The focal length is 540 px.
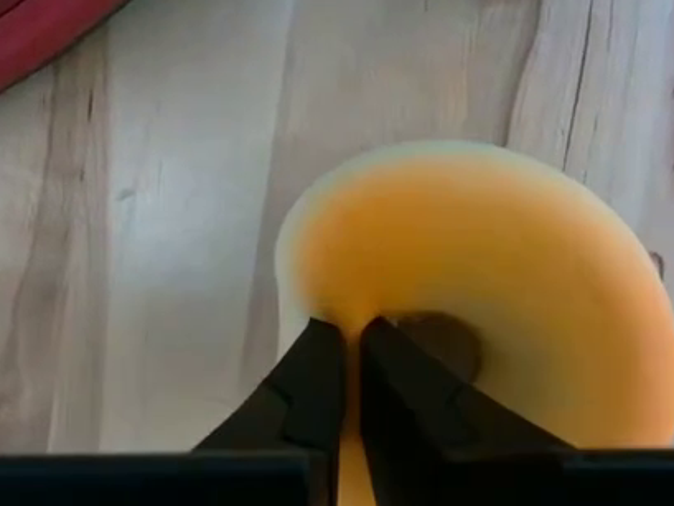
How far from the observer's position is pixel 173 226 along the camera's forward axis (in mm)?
128

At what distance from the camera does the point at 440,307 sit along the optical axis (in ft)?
0.34

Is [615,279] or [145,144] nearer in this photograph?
[615,279]

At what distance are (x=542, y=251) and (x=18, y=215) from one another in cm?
11.8

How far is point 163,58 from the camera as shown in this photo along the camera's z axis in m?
0.13

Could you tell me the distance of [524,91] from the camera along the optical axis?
0.429 ft

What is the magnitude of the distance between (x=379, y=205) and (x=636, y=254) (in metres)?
0.05

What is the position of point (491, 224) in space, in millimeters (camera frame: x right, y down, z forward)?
(28, -5, 99)

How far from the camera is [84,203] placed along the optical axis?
127 millimetres

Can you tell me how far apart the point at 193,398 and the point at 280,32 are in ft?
0.30

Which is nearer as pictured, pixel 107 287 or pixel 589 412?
pixel 589 412

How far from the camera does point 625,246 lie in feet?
0.33

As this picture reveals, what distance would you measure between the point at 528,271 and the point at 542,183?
16mm

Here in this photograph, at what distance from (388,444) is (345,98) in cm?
8.3

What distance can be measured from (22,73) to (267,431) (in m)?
0.10

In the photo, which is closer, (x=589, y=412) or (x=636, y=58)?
(x=589, y=412)

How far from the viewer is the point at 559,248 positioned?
0.10m

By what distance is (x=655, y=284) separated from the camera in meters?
0.10

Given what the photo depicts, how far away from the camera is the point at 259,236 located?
5.07 inches

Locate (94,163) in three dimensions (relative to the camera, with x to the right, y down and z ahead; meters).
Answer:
(-0.059, -0.022, 0.127)

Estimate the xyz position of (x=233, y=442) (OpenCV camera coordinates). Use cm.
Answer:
(-1.2, 2.1, 6.0)
